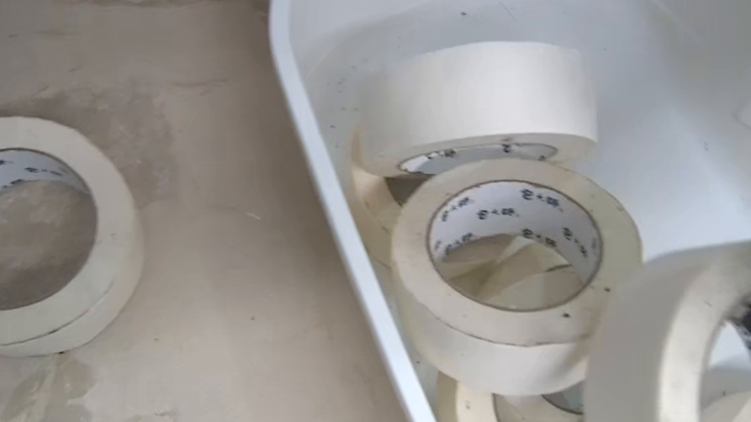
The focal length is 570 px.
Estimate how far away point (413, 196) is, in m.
0.271
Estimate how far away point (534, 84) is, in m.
0.234
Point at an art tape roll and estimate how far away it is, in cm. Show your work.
Position in the image: (501, 97)
Edges: (363, 115), (595, 98)
Size in the image = √((595 - 363)² + (115 - 98)²) = 233 px
Real size ≈ 10.3 cm
Depth = focal length × real size / size in the image = 570 × 10.3 / 233 = 25.2 cm
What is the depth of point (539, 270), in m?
0.293
